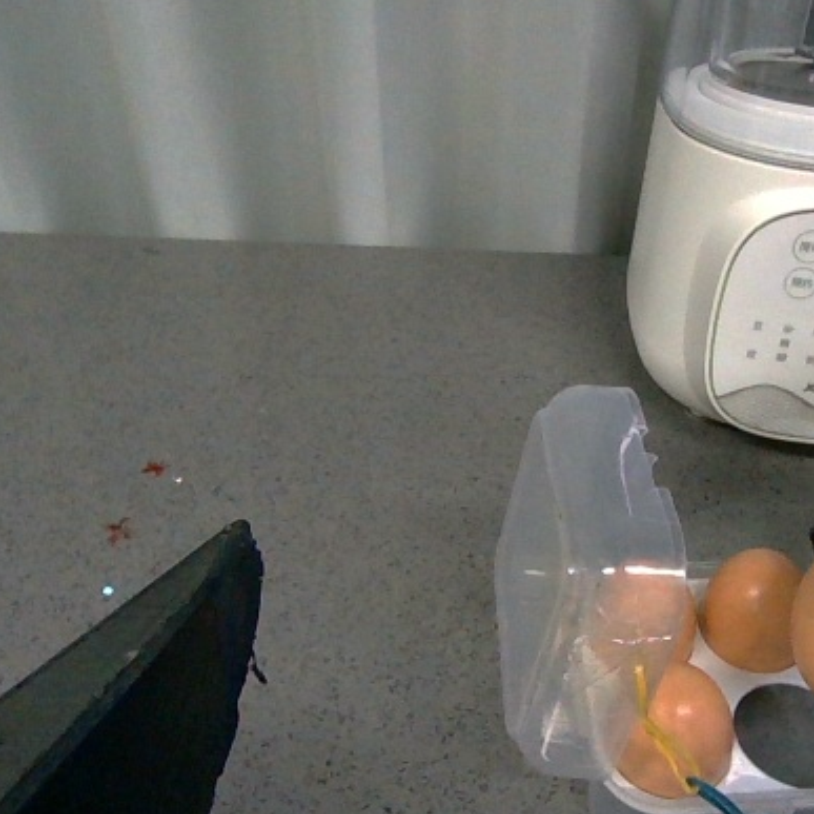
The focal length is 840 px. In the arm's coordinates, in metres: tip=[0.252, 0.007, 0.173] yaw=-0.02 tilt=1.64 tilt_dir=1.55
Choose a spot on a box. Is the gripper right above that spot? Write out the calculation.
Box: pixel (558, 705)
Where the gripper would land: below the image
Offset right in the image ~ 0.003 m
Offset up in the image ~ 0.088 m
Image right, in the arm's axes = (cos(yaw), sin(yaw)) = (cos(-0.02), sin(-0.02)) = (1.000, -0.020)
Image up, in the arm's axes = (-sin(yaw), cos(yaw)) = (0.020, 1.000)
Move = offset right * image right + offset up * image up = 0.003 * (1.000, -0.020) + 0.088 * (0.020, 1.000) = (0.005, 0.088) m
New position = tip + move = (0.252, 0.007) + (0.005, 0.088) = (0.257, 0.095) m
Distance to move = sqrt(0.005**2 + 0.088**2) = 0.088 m
Lined up (within 0.02 m)? 0.088 >= 0.02, so no
